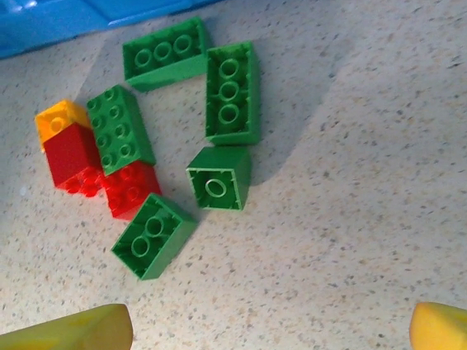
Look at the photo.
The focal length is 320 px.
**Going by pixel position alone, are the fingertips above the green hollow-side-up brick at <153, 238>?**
no

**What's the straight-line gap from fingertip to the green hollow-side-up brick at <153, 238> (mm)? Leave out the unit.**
140

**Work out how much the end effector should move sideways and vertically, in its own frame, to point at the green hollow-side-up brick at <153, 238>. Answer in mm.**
left: 75, down: 43

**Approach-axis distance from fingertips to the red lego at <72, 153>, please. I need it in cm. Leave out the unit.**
14.6

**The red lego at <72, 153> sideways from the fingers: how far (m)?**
left: 0.137

